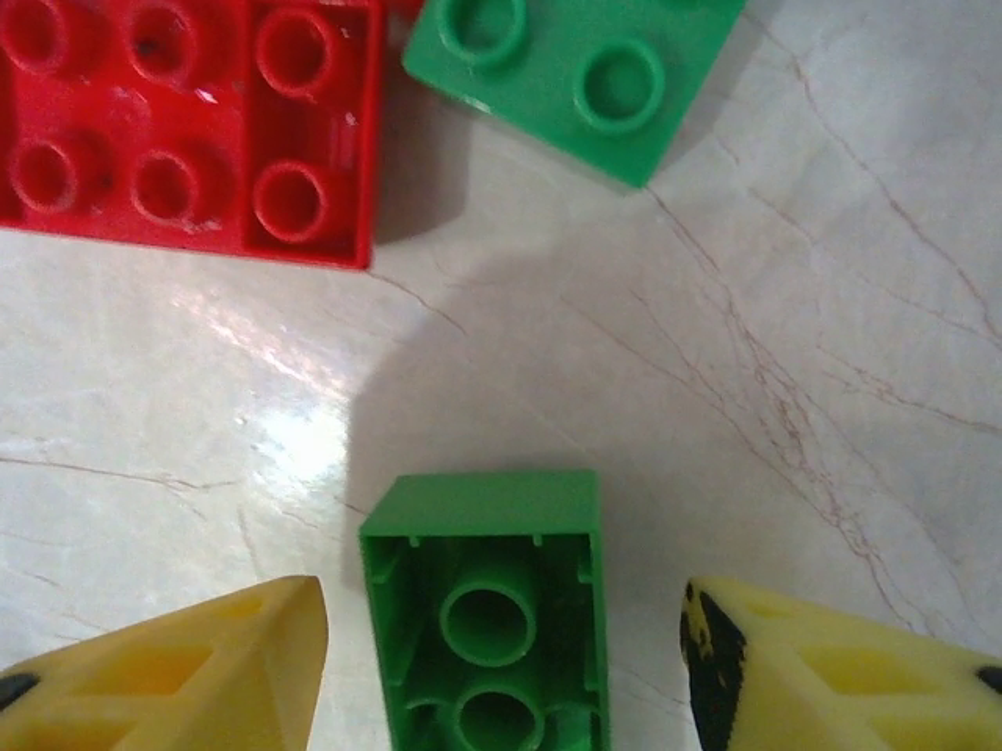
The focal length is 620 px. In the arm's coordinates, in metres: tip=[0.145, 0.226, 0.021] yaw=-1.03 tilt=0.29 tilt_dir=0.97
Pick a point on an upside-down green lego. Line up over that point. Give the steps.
Upside-down green lego: pixel (489, 612)
Where the gripper would land: (503, 609)
Error right in the picture ≈ -0.002 m
Error up in the picture ≈ 0.001 m
Picture right, in the arm's axes = (cos(yaw), sin(yaw)) = (cos(-1.03), sin(-1.03)) = (0.515, -0.857)
Picture up, in the arm's axes = (-sin(yaw), cos(yaw)) = (0.857, 0.515)
Move = error right × picture right + error up × picture up = -0.002 × (0.515, -0.857) + 0.001 × (0.857, 0.515) = (0.000, 0.002) m
New position = tip + move = (0.145, 0.226) + (0.000, 0.002) = (0.145, 0.228) m
Distance to move = √(0.000² + 0.002²) = 0.002 m
Already lined up (within 0.02 m)? 0.002 < 0.02, so yes
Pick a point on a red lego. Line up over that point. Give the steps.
Red lego: pixel (190, 127)
Where the gripper would land: (503, 609)
Error right in the picture ≈ -0.037 m
Error up in the picture ≈ 0.069 m
Picture right, in the arm's axes = (cos(yaw), sin(yaw)) = (cos(-1.03), sin(-1.03)) = (0.515, -0.857)
Picture up, in the arm's axes = (-sin(yaw), cos(yaw)) = (0.857, 0.515)
Move = error right × picture right + error up × picture up = -0.037 × (0.515, -0.857) + 0.069 × (0.857, 0.515) = (0.040, 0.067) m
New position = tip + move = (0.145, 0.226) + (0.040, 0.067) = (0.185, 0.293) m
Distance to move = √(0.040² + 0.067²) = 0.078 m
Already lined up (within 0.02 m)? 0.078 ≥ 0.02, so no
